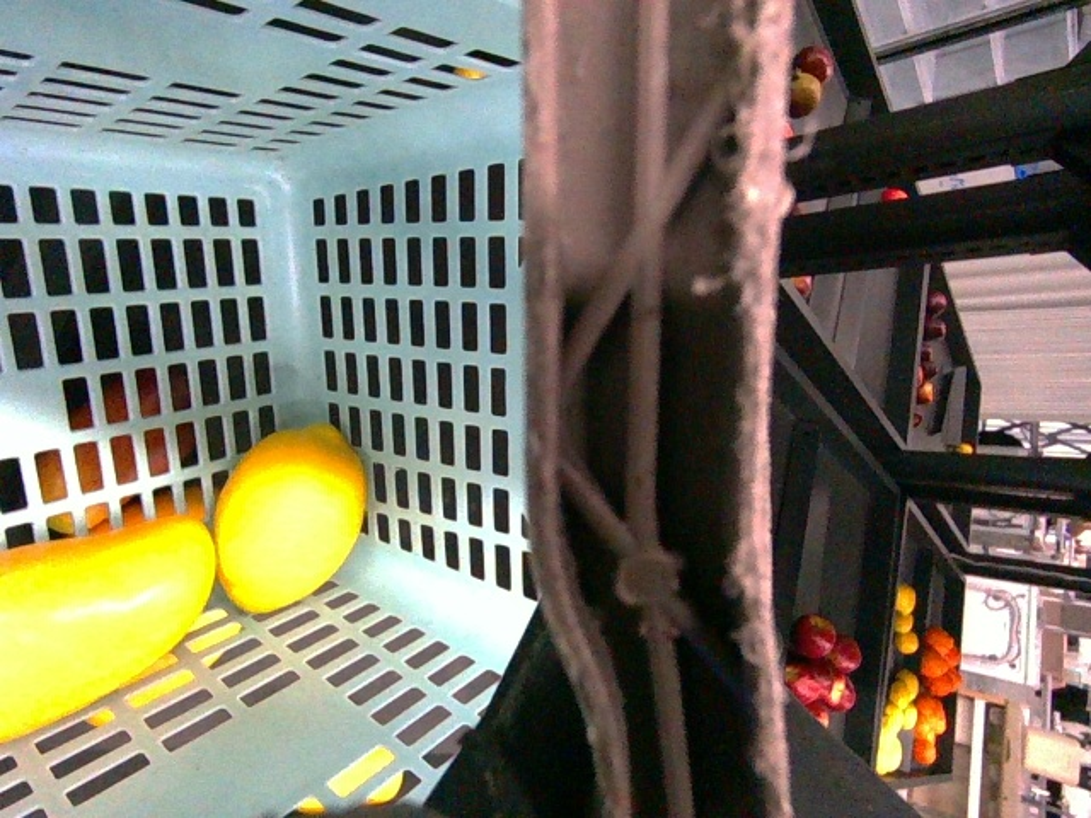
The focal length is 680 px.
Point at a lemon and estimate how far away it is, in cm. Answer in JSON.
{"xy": [288, 510], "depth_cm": 29.3}
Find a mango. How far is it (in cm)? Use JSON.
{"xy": [86, 612], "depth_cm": 23.6}
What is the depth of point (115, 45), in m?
0.169
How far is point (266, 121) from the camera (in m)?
0.242
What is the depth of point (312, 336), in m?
0.324
